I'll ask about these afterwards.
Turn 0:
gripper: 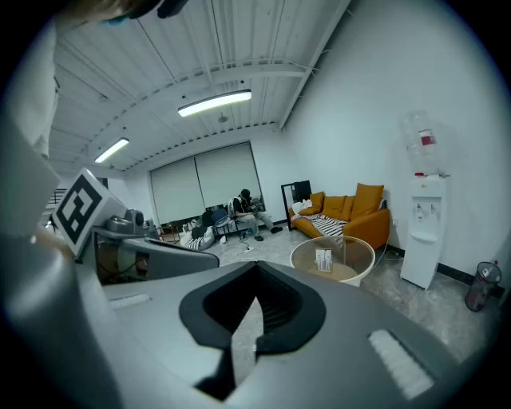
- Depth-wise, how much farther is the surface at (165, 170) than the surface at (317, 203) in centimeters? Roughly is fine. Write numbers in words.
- one hundred seven centimetres
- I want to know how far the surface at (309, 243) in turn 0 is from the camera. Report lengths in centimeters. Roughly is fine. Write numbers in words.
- one hundred centimetres
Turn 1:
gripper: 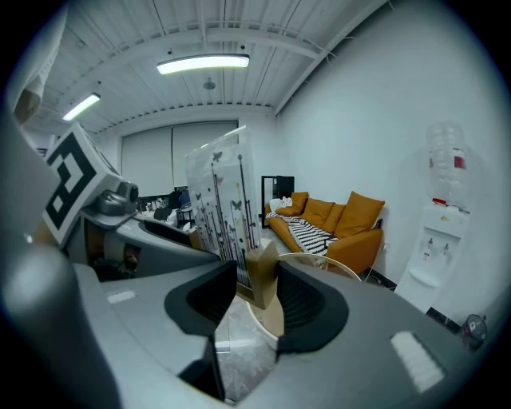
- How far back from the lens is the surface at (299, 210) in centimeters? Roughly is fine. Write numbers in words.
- one hundred eighty-two centimetres
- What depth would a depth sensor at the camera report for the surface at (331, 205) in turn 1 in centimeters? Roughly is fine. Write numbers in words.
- one hundred twenty-five centimetres
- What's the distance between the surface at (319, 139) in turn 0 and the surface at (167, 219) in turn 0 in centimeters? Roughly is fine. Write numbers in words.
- four hundred forty-one centimetres
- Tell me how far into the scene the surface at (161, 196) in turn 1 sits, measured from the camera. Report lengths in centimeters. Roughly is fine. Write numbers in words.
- two hundred fifty-eight centimetres
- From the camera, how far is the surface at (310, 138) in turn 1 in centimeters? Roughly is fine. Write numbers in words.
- one hundred sixty-five centimetres
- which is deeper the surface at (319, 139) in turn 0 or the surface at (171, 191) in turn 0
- the surface at (171, 191) in turn 0
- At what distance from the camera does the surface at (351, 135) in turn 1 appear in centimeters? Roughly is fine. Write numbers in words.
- ninety-seven centimetres
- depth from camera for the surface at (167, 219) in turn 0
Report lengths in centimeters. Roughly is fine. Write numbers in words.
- three hundred twenty centimetres
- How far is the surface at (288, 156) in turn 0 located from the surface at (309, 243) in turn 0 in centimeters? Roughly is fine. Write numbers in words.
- two hundred sixty-five centimetres
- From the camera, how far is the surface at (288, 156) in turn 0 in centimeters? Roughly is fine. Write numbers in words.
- three hundred eight centimetres
